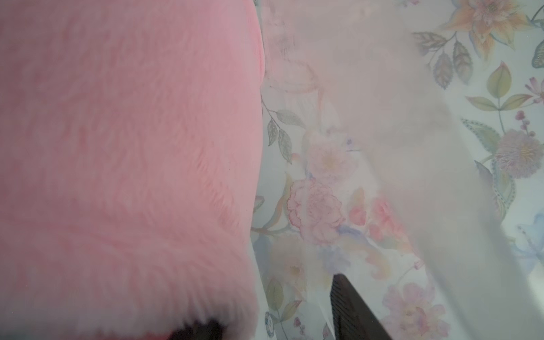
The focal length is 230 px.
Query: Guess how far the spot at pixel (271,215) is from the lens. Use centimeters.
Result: 58.2 centimeters.
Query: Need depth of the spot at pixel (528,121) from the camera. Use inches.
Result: 18.9 inches.
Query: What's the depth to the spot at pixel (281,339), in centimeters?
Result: 51.9 centimeters.
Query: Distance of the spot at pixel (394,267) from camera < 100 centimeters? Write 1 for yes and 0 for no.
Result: 1
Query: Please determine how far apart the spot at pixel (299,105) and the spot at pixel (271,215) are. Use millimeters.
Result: 280 millimeters.
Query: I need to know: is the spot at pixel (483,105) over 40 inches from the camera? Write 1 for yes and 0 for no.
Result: 0
